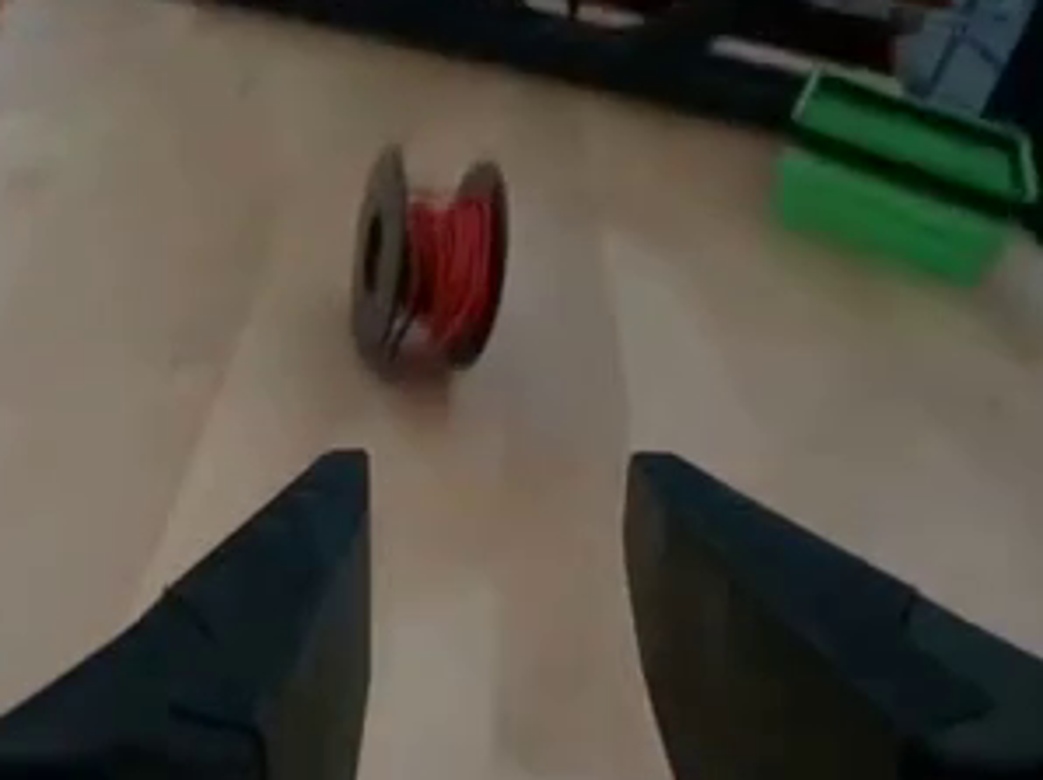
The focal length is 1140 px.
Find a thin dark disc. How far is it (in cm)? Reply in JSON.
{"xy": [379, 232], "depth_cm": 36.0}
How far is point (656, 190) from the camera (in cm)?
54.4
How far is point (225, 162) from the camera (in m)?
0.47
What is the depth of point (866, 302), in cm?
48.9
